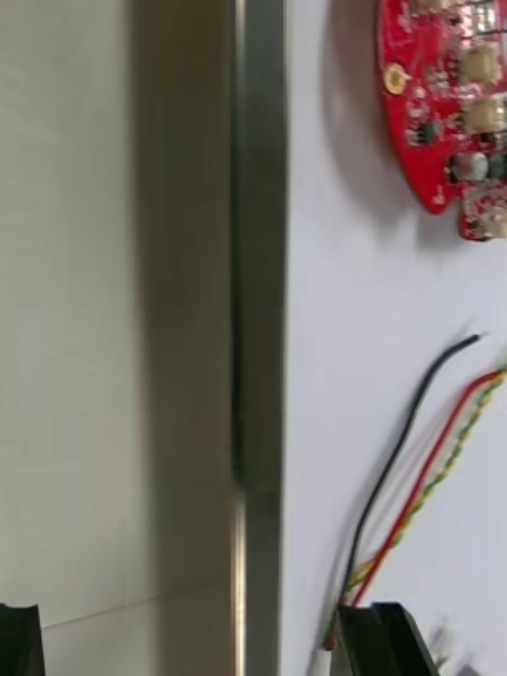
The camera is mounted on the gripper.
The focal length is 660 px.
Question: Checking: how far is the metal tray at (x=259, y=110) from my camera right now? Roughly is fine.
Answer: about 14 cm

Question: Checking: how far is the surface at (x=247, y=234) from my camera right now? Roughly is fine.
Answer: about 15 cm

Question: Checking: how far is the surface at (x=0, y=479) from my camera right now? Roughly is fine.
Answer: about 13 cm

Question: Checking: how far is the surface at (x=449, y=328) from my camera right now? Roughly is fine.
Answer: about 19 cm

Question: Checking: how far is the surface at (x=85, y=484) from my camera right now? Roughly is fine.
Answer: about 14 cm

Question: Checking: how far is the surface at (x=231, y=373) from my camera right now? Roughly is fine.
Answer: about 16 cm

